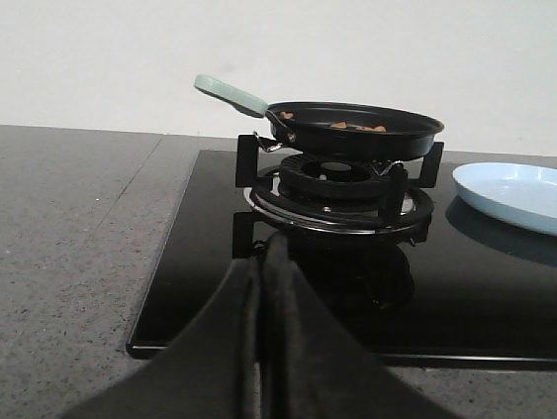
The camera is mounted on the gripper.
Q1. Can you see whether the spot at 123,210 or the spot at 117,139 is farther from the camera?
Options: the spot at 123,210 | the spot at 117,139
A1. the spot at 117,139

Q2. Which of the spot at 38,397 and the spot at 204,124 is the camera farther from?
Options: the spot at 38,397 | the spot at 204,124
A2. the spot at 204,124

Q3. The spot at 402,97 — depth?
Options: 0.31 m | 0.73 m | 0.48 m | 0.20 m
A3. 0.73 m

